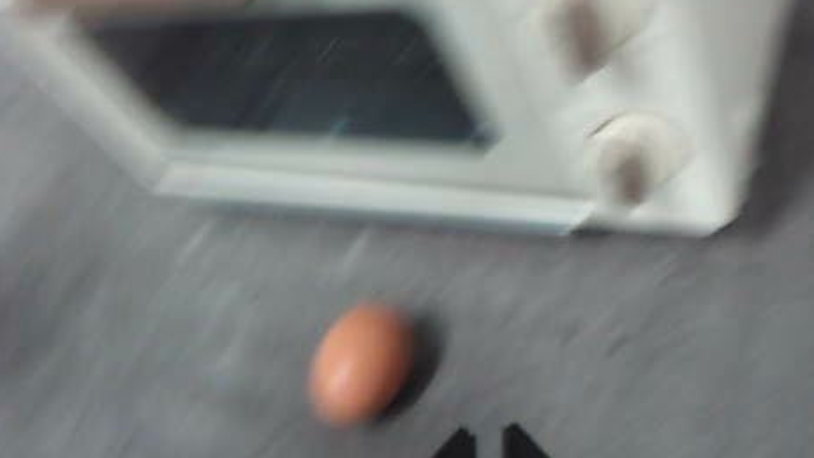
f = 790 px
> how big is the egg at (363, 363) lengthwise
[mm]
Roughly 62 millimetres.
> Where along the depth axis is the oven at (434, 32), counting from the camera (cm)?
Close to 31 centimetres.
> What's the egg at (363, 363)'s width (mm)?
About 42 millimetres, judging by the image.
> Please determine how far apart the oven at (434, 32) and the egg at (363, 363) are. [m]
Close to 0.15 metres.
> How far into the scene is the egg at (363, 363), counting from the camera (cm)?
About 36 centimetres.
